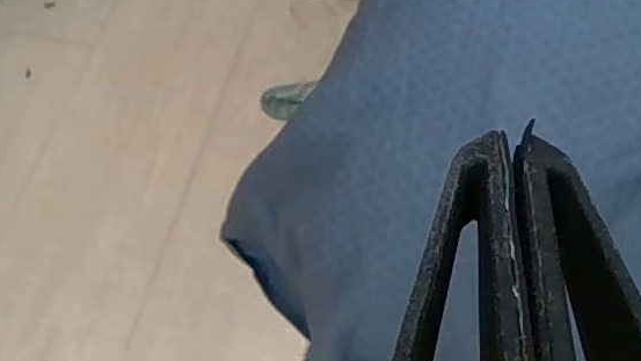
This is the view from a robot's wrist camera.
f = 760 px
**Question:** What is the distance between the camera and the point at <555, 123>? A rough figure will do.
**Answer:** 332mm

**Question:** Depth to the point at <145, 195>, please. A rough figure will do.
**Answer:** 1090mm

**Question:** From this vantage point, how far off is the point at <410, 163>? A rough figure will do.
**Answer:** 359mm

**Question:** I need to know: is the point at <371, 161> nearer the camera than the point at <144, 356> is?
**Answer:** yes

